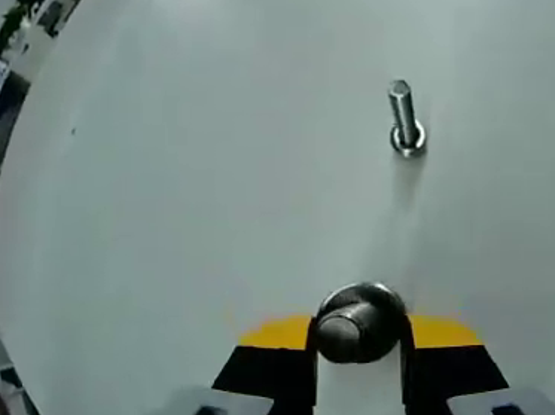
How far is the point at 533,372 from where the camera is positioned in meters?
0.114

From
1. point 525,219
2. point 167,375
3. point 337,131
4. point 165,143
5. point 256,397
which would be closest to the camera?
point 256,397

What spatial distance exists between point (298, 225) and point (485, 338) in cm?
13.0

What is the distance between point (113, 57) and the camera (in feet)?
1.279

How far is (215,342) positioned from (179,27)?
0.332 metres

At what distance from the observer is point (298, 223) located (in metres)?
0.196

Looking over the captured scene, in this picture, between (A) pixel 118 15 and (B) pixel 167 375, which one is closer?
(B) pixel 167 375

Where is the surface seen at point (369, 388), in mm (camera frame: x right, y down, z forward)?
(47, 107, 156)

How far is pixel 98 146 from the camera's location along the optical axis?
1.103ft

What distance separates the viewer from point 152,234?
0.836 feet

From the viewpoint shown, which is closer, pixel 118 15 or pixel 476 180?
pixel 476 180

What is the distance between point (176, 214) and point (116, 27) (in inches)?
16.24

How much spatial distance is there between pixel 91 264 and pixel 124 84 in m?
0.214

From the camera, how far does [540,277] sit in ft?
0.406

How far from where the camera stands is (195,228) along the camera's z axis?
233 millimetres

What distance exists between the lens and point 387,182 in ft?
0.575

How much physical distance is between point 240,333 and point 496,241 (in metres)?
0.168

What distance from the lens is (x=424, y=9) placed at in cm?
18.6

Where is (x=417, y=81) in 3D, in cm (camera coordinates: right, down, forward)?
(8.9, -8.3, 17.8)

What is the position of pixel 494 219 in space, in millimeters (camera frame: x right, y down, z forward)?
(117, 9, 142)

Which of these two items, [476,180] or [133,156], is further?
[133,156]

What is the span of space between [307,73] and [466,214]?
0.150 metres

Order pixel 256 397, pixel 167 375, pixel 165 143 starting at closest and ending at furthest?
pixel 256 397, pixel 167 375, pixel 165 143
